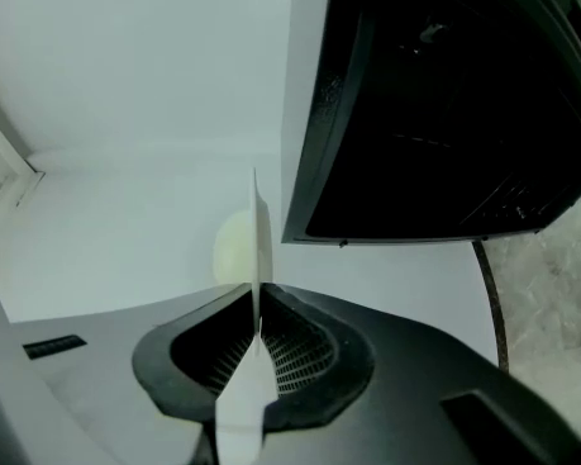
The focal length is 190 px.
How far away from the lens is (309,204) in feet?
0.74

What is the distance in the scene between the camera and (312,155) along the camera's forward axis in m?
0.16

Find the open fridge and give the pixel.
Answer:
[446, 101]

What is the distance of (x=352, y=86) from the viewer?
105mm

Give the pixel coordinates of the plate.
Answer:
(236,251)

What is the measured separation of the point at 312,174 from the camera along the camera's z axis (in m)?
0.18

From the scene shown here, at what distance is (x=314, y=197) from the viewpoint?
213mm
